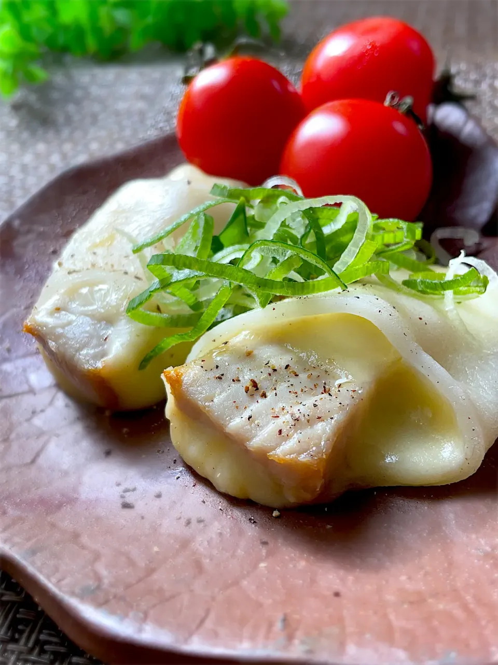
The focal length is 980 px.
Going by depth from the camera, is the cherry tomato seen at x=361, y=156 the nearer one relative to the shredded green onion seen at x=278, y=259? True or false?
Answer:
False.
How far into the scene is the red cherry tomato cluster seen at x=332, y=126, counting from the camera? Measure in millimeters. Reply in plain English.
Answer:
The depth of the red cherry tomato cluster seen at x=332, y=126 is 195 mm.
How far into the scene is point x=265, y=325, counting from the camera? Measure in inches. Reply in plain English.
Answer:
Measured from the camera, point x=265, y=325 is 6 in away.
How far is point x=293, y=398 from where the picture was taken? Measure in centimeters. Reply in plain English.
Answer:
In camera coordinates, point x=293, y=398 has a depth of 15 cm.
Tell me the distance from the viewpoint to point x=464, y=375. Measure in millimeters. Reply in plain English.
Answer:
The estimated depth of point x=464, y=375 from the camera is 157 mm.
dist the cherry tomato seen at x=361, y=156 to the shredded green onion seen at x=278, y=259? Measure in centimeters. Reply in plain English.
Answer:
Going straight from the cherry tomato seen at x=361, y=156 to the shredded green onion seen at x=278, y=259 covers 4 cm.
